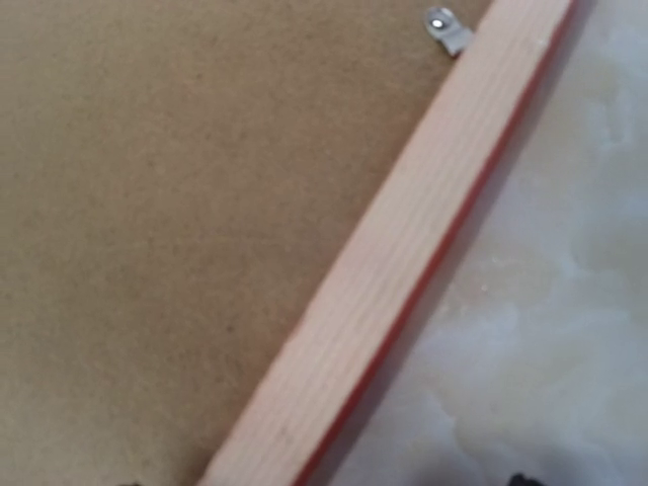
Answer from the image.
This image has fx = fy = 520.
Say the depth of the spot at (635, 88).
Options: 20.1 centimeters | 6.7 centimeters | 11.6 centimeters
11.6 centimeters
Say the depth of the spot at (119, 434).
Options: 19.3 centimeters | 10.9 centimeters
10.9 centimeters
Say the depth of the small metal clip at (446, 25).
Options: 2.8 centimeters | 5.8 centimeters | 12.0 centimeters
12.0 centimeters
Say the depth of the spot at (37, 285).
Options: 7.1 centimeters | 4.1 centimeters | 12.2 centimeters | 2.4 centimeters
12.2 centimeters
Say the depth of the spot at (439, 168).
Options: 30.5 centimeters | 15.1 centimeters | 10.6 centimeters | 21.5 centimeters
10.6 centimeters
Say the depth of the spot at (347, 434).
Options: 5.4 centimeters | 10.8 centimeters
10.8 centimeters
